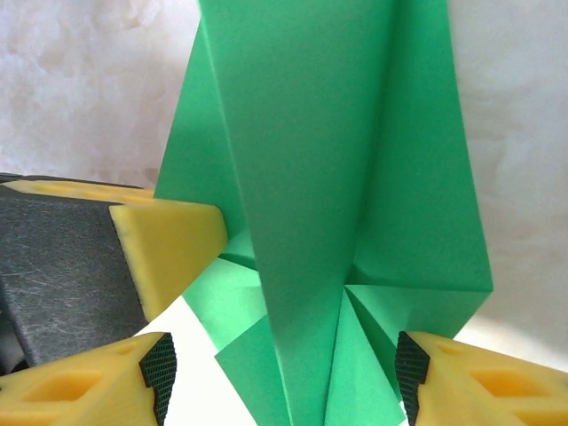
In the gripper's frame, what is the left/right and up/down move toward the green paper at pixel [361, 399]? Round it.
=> I'd say 2 cm to the right and 3 cm down.
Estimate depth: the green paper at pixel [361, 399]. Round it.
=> I'd say 11 cm.
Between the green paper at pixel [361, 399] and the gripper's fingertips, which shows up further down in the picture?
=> In the picture, the green paper at pixel [361, 399] appears further down.
